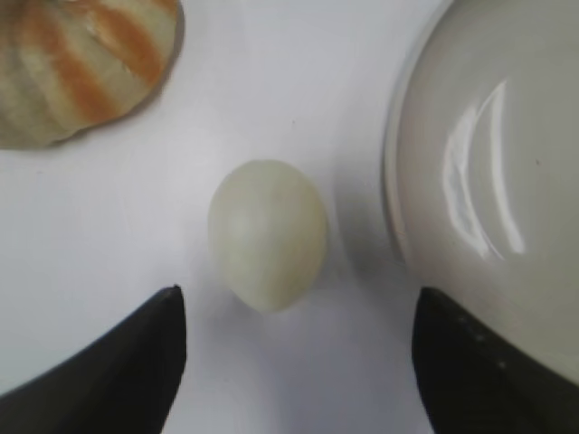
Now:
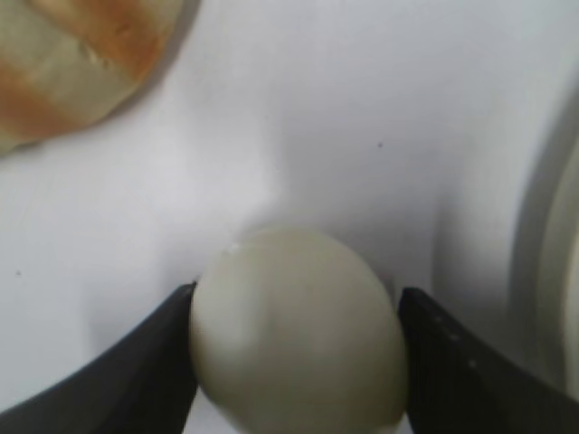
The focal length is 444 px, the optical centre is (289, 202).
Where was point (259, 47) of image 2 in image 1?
[210, 66]
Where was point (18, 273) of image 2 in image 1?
[49, 235]
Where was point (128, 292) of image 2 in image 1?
[129, 244]
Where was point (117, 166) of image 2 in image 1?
[118, 152]
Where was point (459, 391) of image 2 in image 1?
on the gripper
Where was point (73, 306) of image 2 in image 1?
[89, 258]
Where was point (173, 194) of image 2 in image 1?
[158, 170]
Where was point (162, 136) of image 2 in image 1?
[149, 129]
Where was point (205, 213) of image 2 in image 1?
[181, 182]
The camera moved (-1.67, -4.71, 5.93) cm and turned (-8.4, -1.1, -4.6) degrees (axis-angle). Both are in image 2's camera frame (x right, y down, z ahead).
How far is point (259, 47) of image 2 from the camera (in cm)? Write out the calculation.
Match in image 1: (210, 66)
Lens distortion: small
Corrected for the turn = (210, 66) rotated by (8.4, 1.1, 4.6) degrees = (229, -15)
Disparity in y = -15 - 47 = -62 px
Pixels from centre = -15 - 202 = -217 px
Depth = (focal length × move down - pixels from centre × move ahead) / disparity = (444 × (-4.71) - (-217) × 5.93) / (-62) = (-2091.24 - (-1286.81)) / (-62) = -804.43 / (-62) = 13.0 cm
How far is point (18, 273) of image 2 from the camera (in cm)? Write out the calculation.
Match in image 1: (49, 235)
Lens distortion: small
Corrected for the turn = (49, 235) rotated by (8.4, 1.1, 4.6) degrees = (60, 151)
Disparity in y = 151 - 273 = -122 px
Pixels from centre = 151 - 202 = -51 px
Depth = (focal length × move down - pixels from centre × move ahead) / disparity = (444 × (-4.71) - (-51) × 5.93) / (-122) = (-2091.24 - (-302.43)) / (-122) = -1788.81 / (-122) = 14.7 cm
